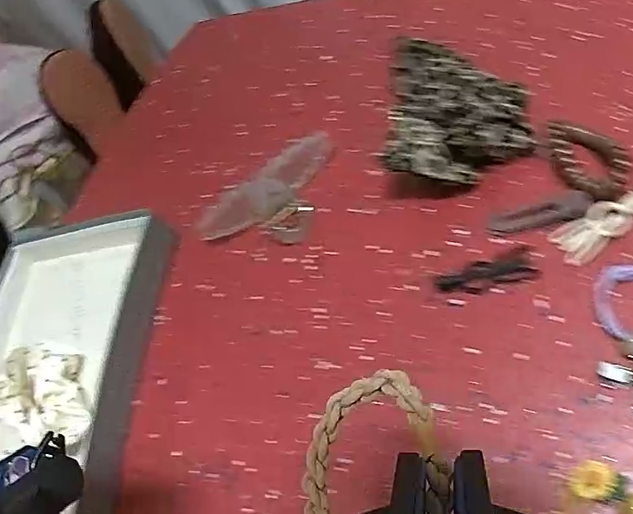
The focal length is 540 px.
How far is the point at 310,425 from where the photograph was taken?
275mm

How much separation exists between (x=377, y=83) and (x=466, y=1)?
119mm

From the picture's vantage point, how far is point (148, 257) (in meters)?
0.373

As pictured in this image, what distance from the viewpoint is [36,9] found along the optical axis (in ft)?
3.021

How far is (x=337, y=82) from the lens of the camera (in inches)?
16.43

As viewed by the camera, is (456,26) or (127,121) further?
(127,121)

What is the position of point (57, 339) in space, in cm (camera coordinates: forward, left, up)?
(41.1, 22.2, -6.0)

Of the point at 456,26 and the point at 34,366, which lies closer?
the point at 34,366

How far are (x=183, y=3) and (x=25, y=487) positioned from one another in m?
0.887

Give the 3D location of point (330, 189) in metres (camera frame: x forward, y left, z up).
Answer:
(0.355, -0.008, 0.045)

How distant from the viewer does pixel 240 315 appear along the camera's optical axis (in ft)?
1.098

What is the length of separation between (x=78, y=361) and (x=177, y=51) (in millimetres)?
379

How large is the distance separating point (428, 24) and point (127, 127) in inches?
12.66

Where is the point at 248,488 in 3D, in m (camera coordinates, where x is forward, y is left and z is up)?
(0.273, 0.041, -0.124)

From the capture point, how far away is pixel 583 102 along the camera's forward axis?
0.305 metres

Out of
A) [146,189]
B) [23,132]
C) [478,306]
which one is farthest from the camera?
[23,132]

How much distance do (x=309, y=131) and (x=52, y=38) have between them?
36.42 inches

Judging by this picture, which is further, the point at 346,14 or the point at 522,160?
the point at 346,14

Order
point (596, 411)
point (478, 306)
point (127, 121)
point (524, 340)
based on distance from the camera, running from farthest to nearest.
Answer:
point (127, 121) > point (478, 306) > point (524, 340) > point (596, 411)

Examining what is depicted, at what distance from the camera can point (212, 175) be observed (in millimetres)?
422

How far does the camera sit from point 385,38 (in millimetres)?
424

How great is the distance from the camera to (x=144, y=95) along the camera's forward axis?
56.2cm

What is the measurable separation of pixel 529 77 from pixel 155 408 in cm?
33.3
